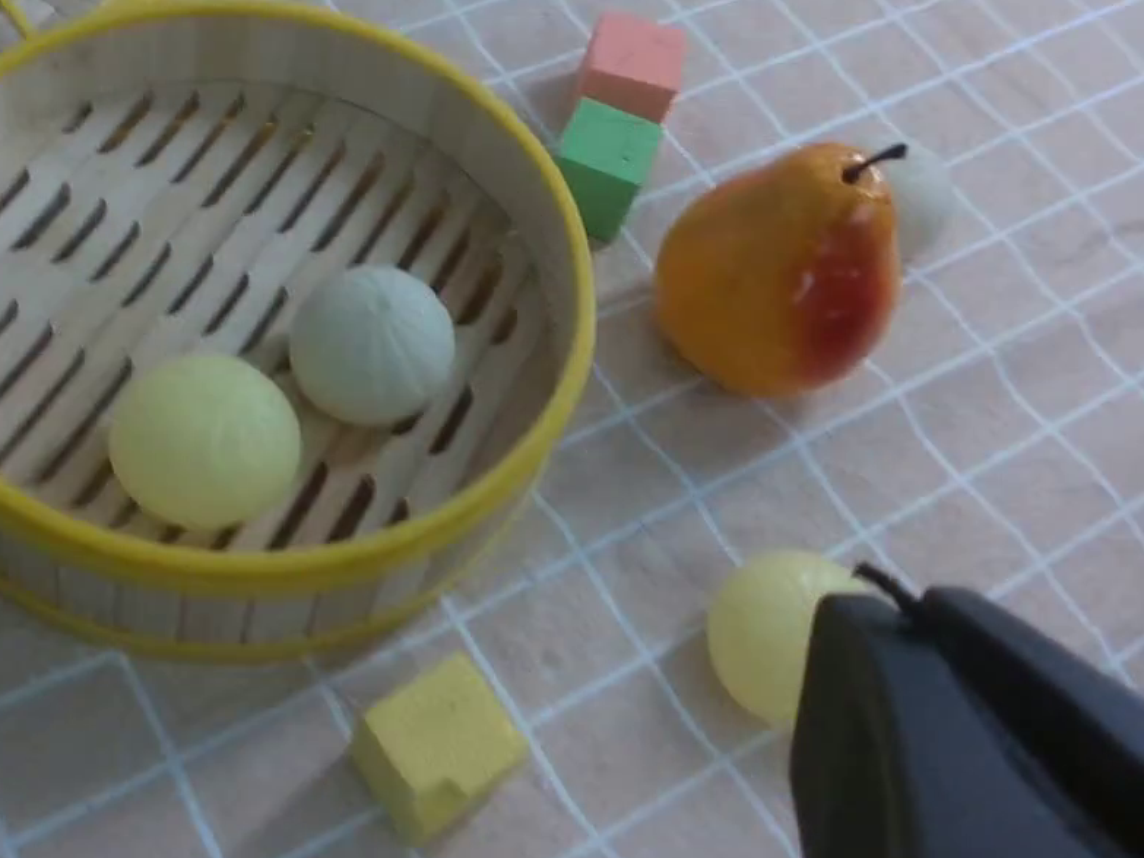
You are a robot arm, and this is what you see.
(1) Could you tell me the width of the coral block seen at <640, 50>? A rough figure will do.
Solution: 0.04 m
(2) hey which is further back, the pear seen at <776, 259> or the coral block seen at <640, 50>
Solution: The coral block
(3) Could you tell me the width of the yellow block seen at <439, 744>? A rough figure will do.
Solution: 0.04 m
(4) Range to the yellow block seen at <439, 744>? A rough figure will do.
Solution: 0.36 m
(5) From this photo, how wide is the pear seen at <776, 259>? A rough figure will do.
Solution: 0.08 m
